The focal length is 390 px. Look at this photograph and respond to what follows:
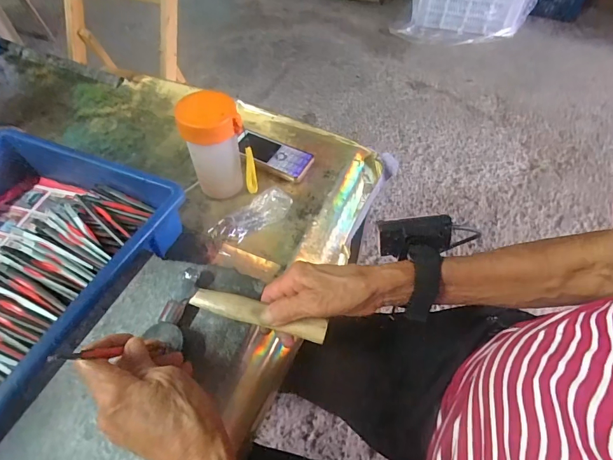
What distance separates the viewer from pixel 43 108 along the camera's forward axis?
0.636 meters

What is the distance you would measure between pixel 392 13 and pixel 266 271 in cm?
214.2

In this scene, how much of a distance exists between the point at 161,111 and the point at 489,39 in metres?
1.942

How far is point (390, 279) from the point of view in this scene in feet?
1.068

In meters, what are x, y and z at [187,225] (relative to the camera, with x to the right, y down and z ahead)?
(-0.157, -0.005, 0.508)

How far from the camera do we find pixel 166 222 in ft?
1.431

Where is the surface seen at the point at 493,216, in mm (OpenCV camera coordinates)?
(595, -42, 1230)

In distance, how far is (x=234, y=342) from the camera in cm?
35.7

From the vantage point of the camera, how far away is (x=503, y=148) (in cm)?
143.8

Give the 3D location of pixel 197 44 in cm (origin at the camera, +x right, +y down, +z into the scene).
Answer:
(-48.7, -83.0, 172.3)

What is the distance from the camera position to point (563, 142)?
1461 mm

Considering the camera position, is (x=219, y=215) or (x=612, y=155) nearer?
(x=219, y=215)

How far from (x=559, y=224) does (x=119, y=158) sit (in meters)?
1.245

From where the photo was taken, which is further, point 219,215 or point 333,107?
point 333,107

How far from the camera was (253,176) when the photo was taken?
51.6 cm

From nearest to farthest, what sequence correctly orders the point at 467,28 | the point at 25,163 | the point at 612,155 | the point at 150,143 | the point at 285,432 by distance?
the point at 25,163 < the point at 150,143 < the point at 285,432 < the point at 612,155 < the point at 467,28

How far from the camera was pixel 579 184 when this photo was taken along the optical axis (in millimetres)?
1318

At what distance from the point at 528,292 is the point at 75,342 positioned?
0.407 m

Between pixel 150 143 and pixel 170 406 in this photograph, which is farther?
pixel 150 143

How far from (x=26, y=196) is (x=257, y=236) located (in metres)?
0.322

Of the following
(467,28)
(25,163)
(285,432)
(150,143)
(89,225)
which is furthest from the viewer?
(467,28)

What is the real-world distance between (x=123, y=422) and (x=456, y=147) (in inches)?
56.84

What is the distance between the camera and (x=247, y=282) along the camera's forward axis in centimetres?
39.0
